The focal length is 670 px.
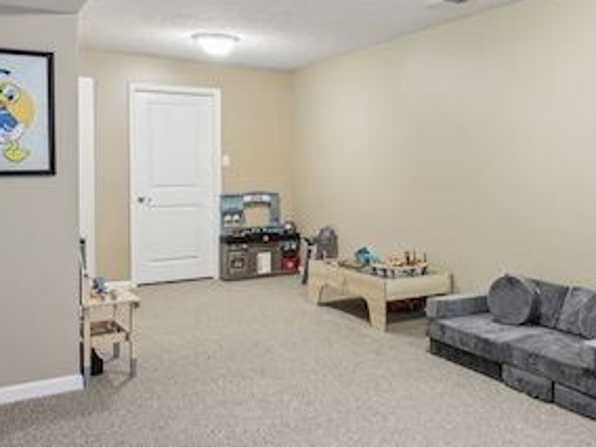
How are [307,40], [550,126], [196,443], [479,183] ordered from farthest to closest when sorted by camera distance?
[307,40]
[479,183]
[550,126]
[196,443]

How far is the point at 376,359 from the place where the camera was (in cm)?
446

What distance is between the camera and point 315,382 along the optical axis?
406cm

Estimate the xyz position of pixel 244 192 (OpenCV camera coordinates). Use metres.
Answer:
(-0.57, -0.38, 7.91)

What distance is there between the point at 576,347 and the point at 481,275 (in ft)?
5.89

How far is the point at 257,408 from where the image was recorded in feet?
12.2

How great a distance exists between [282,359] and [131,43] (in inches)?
141

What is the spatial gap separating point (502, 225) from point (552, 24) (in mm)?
1510

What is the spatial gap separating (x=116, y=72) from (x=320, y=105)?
2099 mm

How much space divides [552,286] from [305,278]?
3591mm

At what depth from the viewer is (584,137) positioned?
398cm

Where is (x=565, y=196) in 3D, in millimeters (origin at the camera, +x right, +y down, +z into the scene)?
(1776, -175, 4176)

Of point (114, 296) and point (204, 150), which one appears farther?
point (204, 150)

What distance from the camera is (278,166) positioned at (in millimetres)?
8064

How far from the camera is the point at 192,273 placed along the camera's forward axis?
7.74 meters

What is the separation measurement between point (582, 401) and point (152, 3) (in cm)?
388

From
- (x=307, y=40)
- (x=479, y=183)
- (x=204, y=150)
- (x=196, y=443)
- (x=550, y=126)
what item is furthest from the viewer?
(x=204, y=150)

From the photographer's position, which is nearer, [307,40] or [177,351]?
[177,351]

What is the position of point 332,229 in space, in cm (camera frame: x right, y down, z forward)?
(40, 6, 720)

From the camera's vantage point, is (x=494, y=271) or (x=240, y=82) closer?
(x=494, y=271)

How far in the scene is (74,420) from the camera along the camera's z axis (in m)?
3.70

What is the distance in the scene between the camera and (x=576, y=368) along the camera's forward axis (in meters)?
3.25

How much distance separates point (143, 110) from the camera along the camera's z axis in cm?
736
